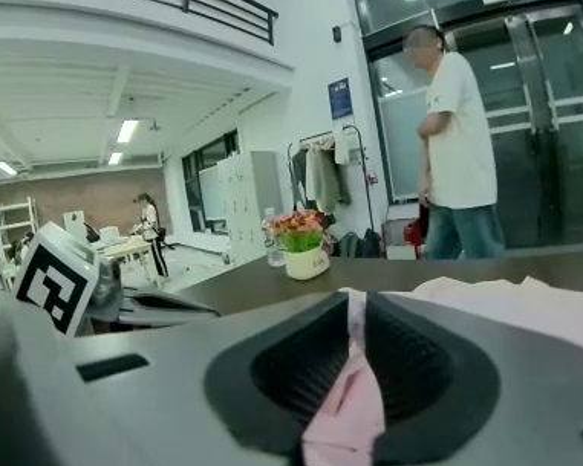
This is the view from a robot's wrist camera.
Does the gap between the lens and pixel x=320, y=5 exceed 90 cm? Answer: Yes
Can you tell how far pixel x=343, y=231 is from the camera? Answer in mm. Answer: About 2790 mm
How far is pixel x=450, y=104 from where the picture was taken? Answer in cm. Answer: About 71 cm
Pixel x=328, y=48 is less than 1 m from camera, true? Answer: No
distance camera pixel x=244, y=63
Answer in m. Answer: About 2.25 m
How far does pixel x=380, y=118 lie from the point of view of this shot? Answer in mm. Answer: About 2342 mm
